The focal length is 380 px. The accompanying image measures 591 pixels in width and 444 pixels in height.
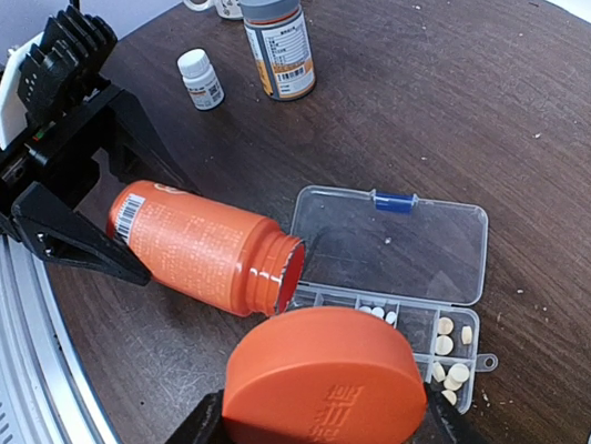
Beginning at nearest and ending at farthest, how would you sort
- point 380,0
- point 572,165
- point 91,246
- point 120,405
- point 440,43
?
point 91,246, point 120,405, point 572,165, point 440,43, point 380,0

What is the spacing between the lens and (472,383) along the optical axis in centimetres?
19.6

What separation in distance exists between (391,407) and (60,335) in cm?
29.6

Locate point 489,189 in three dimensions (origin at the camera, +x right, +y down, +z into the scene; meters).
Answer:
(0.149, -0.025, 0.263)

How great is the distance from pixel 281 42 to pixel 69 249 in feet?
0.758

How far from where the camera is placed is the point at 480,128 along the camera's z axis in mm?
295

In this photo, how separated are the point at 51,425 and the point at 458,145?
40.3 cm

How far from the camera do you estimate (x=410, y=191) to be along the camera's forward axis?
0.906ft

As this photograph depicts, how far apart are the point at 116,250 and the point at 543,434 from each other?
0.266m

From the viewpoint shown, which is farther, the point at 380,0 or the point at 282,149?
the point at 380,0

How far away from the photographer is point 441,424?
0.238ft

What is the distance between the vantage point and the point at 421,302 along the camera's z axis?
8.87 inches

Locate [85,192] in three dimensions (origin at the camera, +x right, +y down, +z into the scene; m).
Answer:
(-0.139, -0.018, 0.222)

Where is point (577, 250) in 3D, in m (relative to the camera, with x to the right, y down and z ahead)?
(0.205, 0.023, 0.221)

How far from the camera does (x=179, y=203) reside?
0.617 ft

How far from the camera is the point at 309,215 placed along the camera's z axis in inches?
11.06

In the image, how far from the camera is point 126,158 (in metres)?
0.222

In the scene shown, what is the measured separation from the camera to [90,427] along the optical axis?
222mm

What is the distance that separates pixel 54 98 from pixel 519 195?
0.980 ft

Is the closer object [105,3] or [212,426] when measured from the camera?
[212,426]

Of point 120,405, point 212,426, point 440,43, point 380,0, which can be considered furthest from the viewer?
point 380,0

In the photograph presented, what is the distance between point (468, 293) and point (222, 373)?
169mm

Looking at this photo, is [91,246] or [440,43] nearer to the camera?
[91,246]
